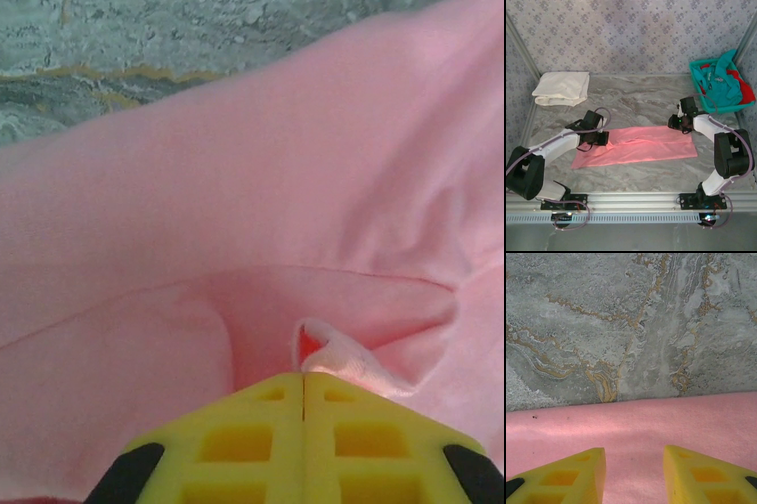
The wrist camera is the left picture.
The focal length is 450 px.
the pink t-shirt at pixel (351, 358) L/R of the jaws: Right.
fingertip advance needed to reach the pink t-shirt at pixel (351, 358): 26 millimetres.
